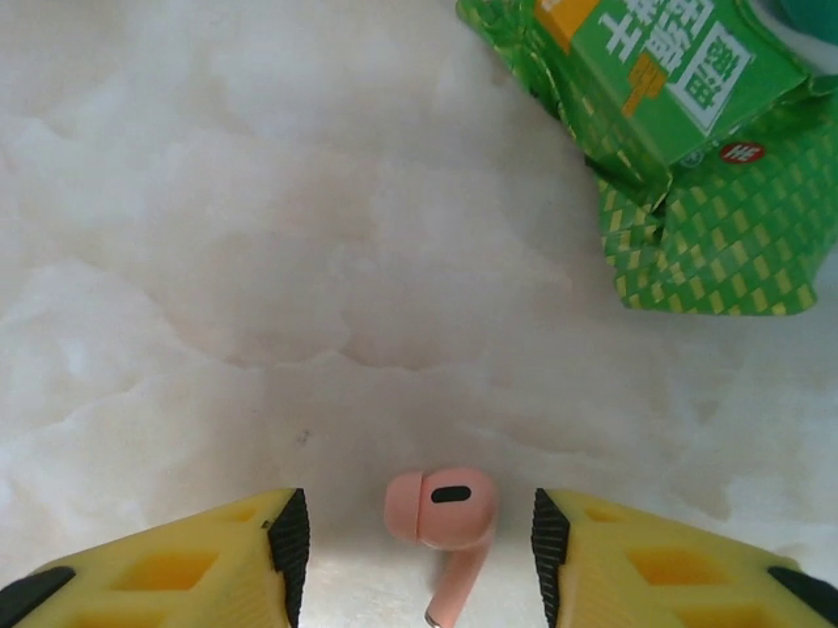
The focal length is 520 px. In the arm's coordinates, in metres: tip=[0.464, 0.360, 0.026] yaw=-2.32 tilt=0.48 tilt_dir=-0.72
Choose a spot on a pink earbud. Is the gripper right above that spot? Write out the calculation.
Pink earbud: at (443, 509)
Where the gripper would land: (422, 512)
Offset right in the picture ~ 0.004 m
Offset up in the picture ~ 0.001 m
Picture right, in the arm's axes = (cos(yaw), sin(yaw)) = (cos(-2.32), sin(-2.32)) = (-0.681, -0.732)
Picture up, in the arm's axes = (-sin(yaw), cos(yaw)) = (0.732, -0.681)
Move = offset right * picture right + offset up * picture up = 0.004 * (-0.681, -0.732) + 0.001 * (0.732, -0.681) = (-0.002, -0.004) m
Target = tip + move = (0.464, 0.360) + (-0.002, -0.004) = (0.462, 0.356) m
Length of the move = sqrt((-0.002)**2 + (-0.004)**2) = 0.004 m
Lined up (within 0.02 m)? 0.004 < 0.02, so yes
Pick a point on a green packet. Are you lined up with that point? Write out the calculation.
Green packet: at (702, 124)
Where the gripper would land: (422, 512)
Offset right in the picture ~ 0.047 m
Offset up in the picture ~ 0.068 m
Picture right, in the arm's axes = (cos(yaw), sin(yaw)) = (cos(-2.32), sin(-2.32)) = (-0.681, -0.732)
Picture up, in the arm's axes = (-sin(yaw), cos(yaw)) = (0.732, -0.681)
Move = offset right * picture right + offset up * picture up = 0.047 * (-0.681, -0.732) + 0.068 * (0.732, -0.681) = (0.018, -0.081) m
Target = tip + move = (0.464, 0.360) + (0.018, -0.081) = (0.482, 0.279) m
Length of the move = sqrt(0.018**2 + (-0.081)**2) = 0.083 m
Lined up (within 0.02 m)? 0.083 >= 0.02, so no
